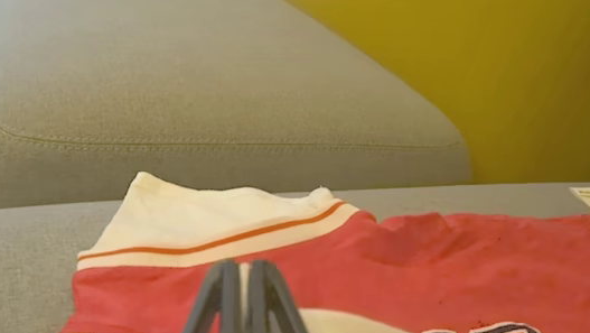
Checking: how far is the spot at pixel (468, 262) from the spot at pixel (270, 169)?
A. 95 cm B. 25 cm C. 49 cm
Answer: B
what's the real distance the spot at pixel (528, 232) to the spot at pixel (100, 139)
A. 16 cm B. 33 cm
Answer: B
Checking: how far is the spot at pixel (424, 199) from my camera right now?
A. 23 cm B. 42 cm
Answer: B
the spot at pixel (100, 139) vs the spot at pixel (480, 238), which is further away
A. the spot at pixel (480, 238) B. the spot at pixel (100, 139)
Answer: B
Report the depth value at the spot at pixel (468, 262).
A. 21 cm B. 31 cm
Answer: B
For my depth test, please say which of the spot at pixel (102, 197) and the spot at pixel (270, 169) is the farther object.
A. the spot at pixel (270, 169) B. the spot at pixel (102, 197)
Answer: A
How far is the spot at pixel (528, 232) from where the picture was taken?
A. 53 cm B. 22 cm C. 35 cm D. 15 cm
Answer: C
